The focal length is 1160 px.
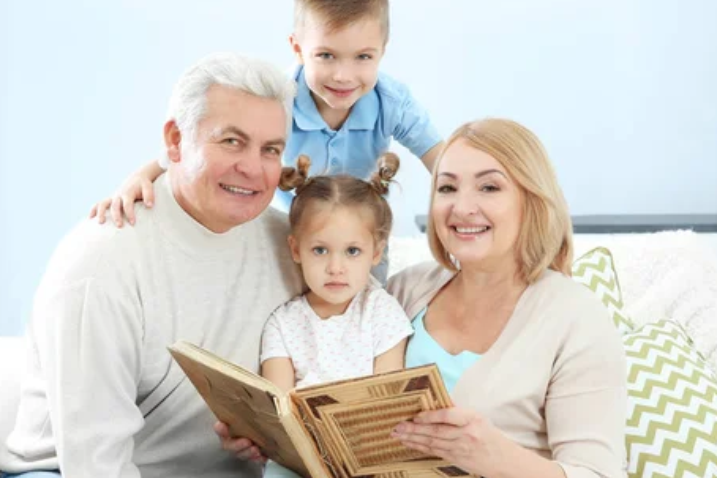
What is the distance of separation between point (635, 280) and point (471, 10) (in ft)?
4.63

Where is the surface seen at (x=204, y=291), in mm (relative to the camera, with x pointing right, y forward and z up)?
(-268, 2022, -91)

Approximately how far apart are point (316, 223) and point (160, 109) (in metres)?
1.84

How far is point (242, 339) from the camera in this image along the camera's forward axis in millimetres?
2061

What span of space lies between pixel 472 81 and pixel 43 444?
2099 mm

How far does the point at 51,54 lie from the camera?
148 inches

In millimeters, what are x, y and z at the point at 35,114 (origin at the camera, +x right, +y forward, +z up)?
(-1053, 3778, 407)

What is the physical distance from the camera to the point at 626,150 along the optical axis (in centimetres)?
376

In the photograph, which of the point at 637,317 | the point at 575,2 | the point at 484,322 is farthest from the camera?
the point at 575,2

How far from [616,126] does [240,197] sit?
2088 mm

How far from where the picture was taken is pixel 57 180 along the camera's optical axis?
3795 millimetres

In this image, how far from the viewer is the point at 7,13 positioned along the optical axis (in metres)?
3.76

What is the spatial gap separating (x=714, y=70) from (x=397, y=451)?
94.4 inches

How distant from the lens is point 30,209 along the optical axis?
12.5 ft

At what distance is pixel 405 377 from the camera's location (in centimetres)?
156

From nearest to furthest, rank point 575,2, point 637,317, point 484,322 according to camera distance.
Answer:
1. point 484,322
2. point 637,317
3. point 575,2

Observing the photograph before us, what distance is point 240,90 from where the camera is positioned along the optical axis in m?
1.94

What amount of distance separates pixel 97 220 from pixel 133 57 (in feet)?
6.15

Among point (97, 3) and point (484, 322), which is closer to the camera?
point (484, 322)

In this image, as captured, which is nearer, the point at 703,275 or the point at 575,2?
the point at 703,275

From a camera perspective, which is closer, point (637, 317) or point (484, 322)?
point (484, 322)

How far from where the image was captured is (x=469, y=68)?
3.74 meters

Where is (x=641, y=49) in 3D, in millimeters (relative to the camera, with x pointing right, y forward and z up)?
(906, 3727, 606)
